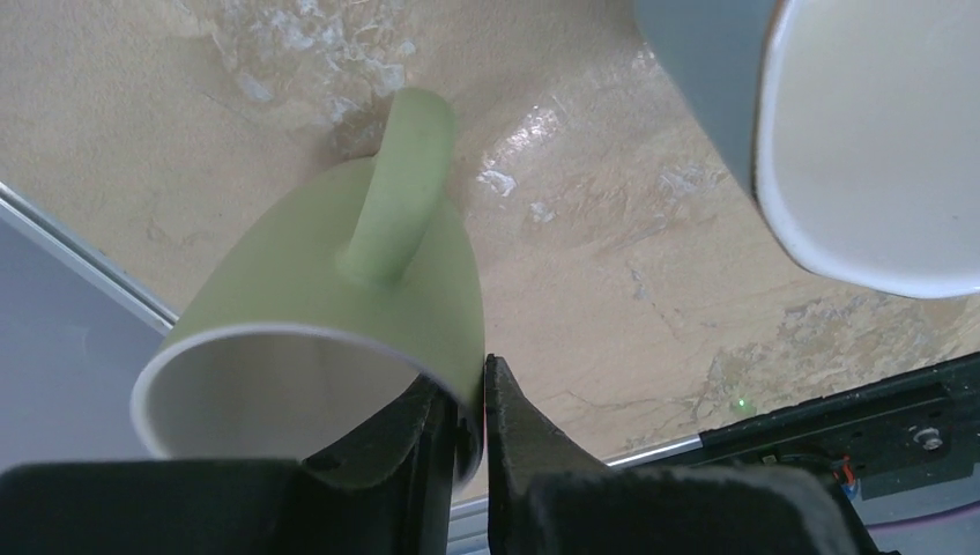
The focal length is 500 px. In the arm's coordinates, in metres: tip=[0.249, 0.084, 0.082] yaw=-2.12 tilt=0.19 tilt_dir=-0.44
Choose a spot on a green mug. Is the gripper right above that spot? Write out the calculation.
Green mug: at (335, 311)
Spot straight below the gripper: (481, 230)
Gap right in the picture: about -0.025 m
Gap up in the picture: about 0.045 m, ignoring height (the point only appears below the landing spot because of the viewpoint)
Picture right, in the arm's axes = (cos(yaw), sin(yaw)) = (cos(-2.12), sin(-2.12)) = (-0.522, -0.853)
Picture up, in the arm's axes = (-sin(yaw), cos(yaw)) = (0.853, -0.522)
Move = gap right * picture right + gap up * picture up = -0.025 * (-0.522, -0.853) + 0.045 * (0.853, -0.522) = (0.051, -0.002) m
New position = tip + move = (0.249, 0.084) + (0.051, -0.002) = (0.300, 0.082) m
Length of the move = sqrt(0.051^2 + (-0.002)^2) = 0.051 m
Lined up (within 0.02 m)? 0.051 >= 0.02, so no
